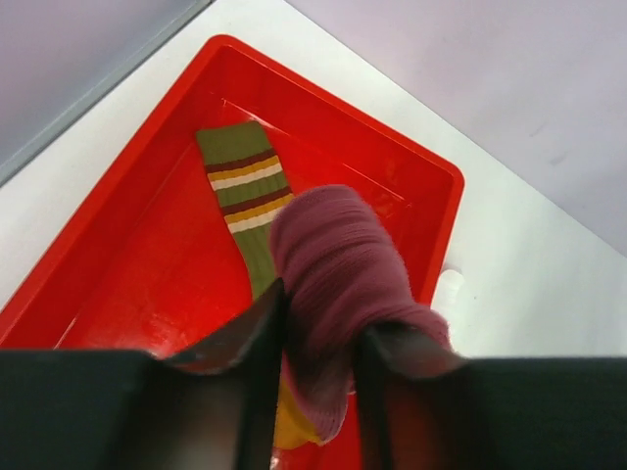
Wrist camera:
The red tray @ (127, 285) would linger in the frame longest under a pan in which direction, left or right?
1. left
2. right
1. left
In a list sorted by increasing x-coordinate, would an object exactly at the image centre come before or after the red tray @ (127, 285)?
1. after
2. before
1. after
